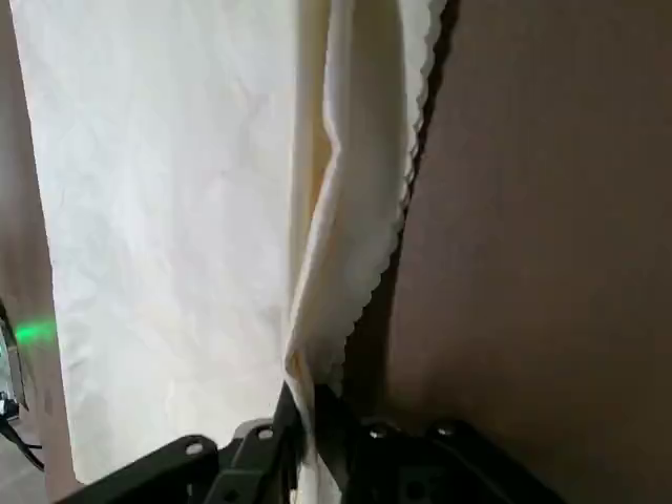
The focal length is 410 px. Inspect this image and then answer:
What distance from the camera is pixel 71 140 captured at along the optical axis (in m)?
0.236

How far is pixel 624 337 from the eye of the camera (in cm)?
8.3

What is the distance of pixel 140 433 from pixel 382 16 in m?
0.278

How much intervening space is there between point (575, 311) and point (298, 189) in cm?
8.1

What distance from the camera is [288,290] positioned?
138 millimetres

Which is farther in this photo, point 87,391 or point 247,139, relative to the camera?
point 87,391

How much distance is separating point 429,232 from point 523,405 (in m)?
0.047

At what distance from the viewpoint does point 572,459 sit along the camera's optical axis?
0.091 meters

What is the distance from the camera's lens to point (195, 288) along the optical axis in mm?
186

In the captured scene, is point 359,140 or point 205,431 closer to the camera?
point 359,140

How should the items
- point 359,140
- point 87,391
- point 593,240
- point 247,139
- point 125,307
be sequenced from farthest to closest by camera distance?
1. point 87,391
2. point 125,307
3. point 247,139
4. point 359,140
5. point 593,240

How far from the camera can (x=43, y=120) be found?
0.833 ft

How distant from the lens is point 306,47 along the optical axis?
11.0 cm

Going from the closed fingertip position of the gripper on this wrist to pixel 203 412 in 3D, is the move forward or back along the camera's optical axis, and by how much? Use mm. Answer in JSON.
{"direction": "forward", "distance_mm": 50}

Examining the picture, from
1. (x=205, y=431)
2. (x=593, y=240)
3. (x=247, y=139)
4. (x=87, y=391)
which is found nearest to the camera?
(x=593, y=240)

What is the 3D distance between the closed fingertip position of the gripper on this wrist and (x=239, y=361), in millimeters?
39

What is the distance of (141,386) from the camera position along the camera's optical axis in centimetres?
24.7

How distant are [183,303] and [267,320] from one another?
63 mm

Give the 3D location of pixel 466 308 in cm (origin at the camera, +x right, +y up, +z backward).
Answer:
(3.2, -1.4, -10.2)

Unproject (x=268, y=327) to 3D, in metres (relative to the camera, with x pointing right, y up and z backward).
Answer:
(-0.027, -0.028, -0.156)

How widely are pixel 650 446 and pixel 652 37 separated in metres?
0.080

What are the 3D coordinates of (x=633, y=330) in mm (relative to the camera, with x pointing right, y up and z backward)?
(60, -15, -82)

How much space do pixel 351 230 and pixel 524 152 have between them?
49 mm

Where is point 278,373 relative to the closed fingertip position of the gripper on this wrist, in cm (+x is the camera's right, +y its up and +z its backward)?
(-1.4, 0.8, -0.3)

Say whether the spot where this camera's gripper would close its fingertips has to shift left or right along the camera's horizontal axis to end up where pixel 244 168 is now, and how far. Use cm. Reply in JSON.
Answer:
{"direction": "left", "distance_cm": 2.5}

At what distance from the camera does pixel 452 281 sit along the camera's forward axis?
10.3 centimetres

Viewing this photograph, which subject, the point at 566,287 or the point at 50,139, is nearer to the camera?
the point at 566,287
